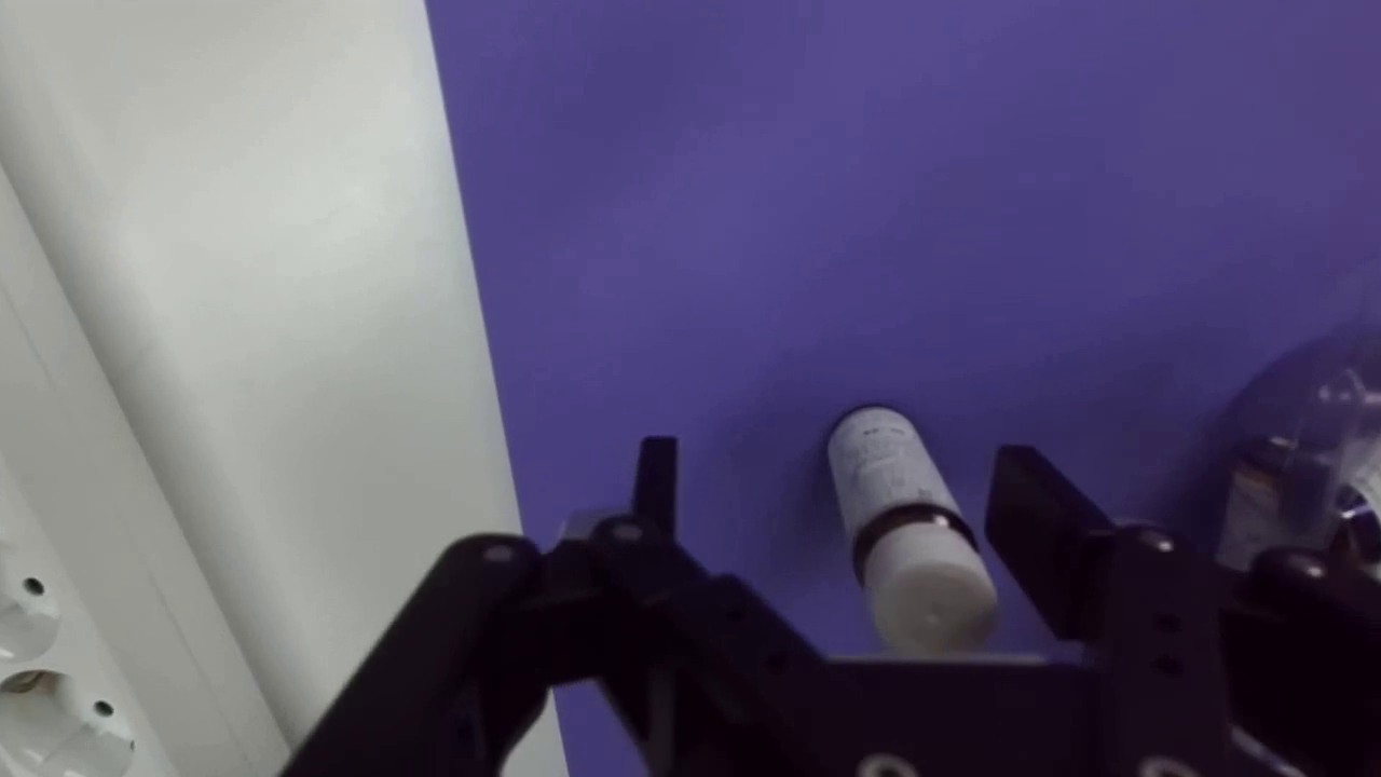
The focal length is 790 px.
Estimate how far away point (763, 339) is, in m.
0.205
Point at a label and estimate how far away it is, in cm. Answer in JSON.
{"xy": [888, 471], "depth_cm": 16.7}
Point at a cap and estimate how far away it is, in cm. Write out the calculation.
Position in the image: (933, 600)
Edge pixels: (870, 603), (986, 574)
Apparent size = sqrt((986 - 870)^2 + (603 - 574)^2) = 120 px
True size: about 2.0 cm
Depth = focal length * true size / apparent size = 790 * 2.0 / 120 = 13.2 cm
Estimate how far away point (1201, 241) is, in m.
0.190
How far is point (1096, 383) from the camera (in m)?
0.204
